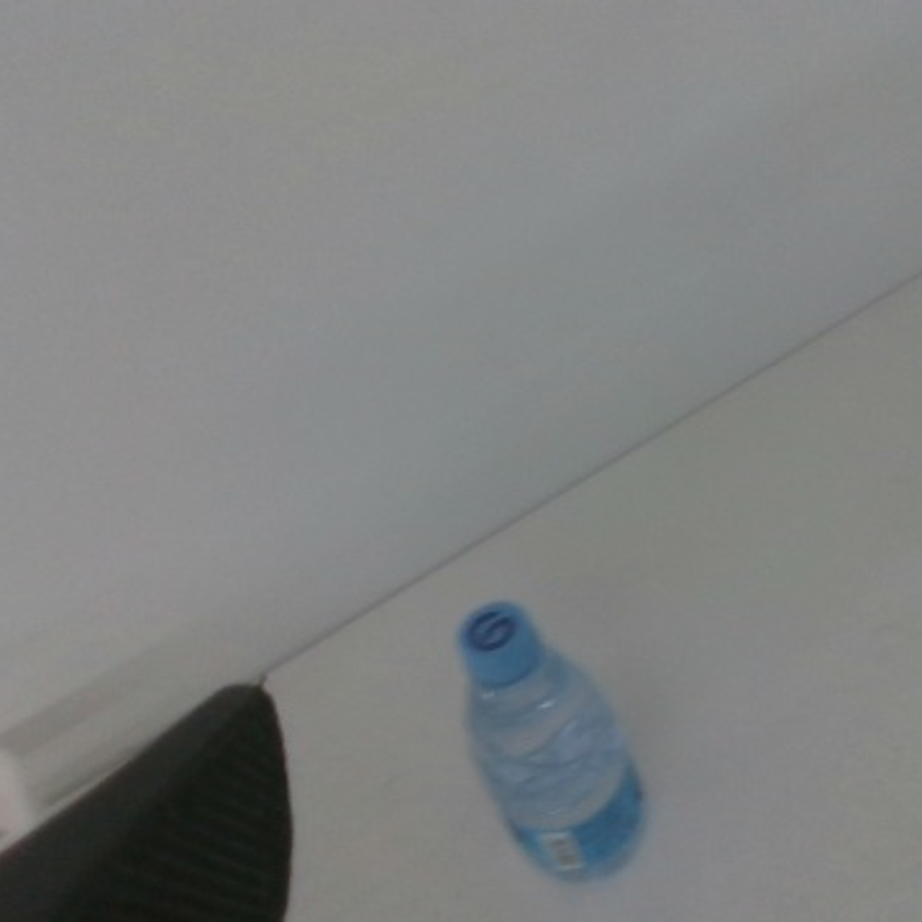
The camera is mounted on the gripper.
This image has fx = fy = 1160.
Quick check: width of the bottle at <546, 767>?
Best guess: 62 mm.
